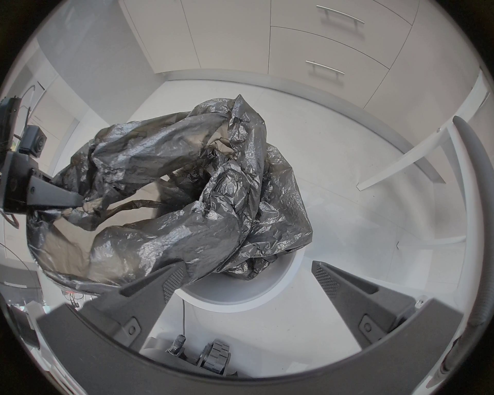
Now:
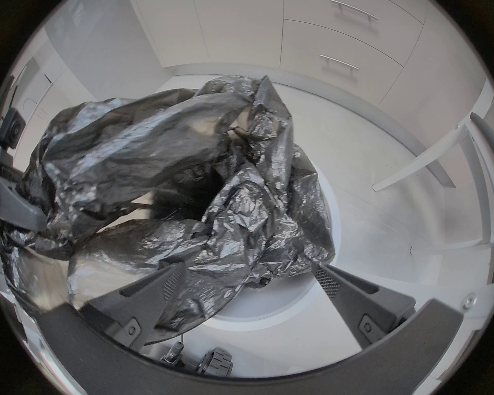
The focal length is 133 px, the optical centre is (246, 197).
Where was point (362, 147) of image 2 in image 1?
[347, 149]
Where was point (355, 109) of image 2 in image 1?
[341, 111]
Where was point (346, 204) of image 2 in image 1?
[331, 203]
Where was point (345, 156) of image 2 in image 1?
[331, 158]
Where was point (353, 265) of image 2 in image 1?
[339, 259]
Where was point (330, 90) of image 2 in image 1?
[316, 93]
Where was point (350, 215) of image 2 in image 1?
[334, 213]
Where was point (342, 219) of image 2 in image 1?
[327, 217]
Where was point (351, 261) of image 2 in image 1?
[337, 256]
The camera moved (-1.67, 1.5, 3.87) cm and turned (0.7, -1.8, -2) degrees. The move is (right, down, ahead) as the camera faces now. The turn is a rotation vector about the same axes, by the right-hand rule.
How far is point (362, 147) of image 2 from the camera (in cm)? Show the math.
Same point in image 1: (347, 149)
Lens distortion: too large to triangulate
Estimated depth ≈ 41.6 cm
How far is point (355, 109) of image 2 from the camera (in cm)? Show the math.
Same point in image 1: (341, 111)
Lens distortion: too large to triangulate
Estimated depth ≈ 45.2 cm
